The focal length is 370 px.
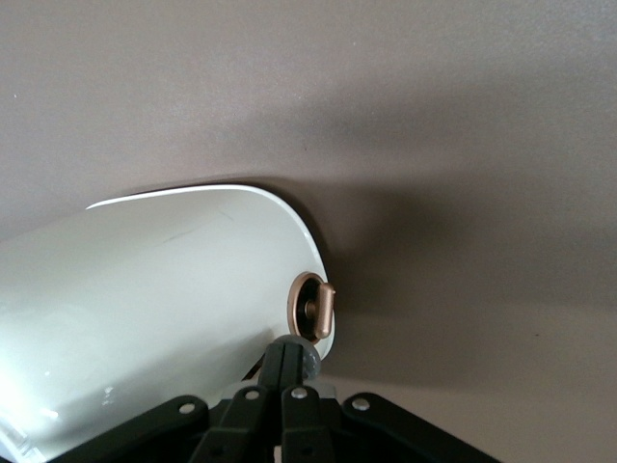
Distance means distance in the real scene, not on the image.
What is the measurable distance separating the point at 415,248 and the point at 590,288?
0.274ft

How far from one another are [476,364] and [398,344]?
0.046 metres

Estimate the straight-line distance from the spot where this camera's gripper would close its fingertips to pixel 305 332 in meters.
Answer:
0.039

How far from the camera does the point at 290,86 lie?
7.88 inches

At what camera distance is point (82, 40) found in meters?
0.252

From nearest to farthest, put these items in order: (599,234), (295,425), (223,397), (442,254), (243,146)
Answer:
1. (295,425)
2. (223,397)
3. (599,234)
4. (442,254)
5. (243,146)

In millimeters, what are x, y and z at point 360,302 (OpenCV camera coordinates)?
(30, 44, 235)

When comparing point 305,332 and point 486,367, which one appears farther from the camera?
point 486,367

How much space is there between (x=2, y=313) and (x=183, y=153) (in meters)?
0.155

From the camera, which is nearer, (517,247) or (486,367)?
(517,247)

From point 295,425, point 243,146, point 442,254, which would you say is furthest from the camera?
point 243,146

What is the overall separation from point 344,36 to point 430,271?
130 mm

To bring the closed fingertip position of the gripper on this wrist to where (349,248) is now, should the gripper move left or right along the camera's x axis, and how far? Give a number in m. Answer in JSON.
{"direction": "right", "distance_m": 0.032}

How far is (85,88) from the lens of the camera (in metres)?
0.268

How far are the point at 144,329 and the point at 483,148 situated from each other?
161 millimetres

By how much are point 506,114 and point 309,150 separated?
9.9 cm

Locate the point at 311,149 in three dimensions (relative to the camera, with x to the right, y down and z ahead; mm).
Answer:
(0, -47, 209)

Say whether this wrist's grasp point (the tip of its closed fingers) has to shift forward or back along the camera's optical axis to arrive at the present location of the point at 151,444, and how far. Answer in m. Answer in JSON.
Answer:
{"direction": "back", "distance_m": 0.064}

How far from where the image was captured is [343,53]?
18.2 centimetres

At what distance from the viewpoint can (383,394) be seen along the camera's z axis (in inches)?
10.17

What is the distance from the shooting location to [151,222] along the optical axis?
0.178 m

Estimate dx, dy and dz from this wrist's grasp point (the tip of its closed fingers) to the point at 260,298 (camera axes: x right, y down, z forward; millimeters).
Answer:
(-14, -23, 15)

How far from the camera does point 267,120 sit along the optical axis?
0.703ft

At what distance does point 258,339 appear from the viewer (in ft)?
0.535

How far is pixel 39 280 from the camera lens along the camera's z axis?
0.444 feet

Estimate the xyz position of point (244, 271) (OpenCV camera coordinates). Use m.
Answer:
(-0.031, 0.018, 0.168)
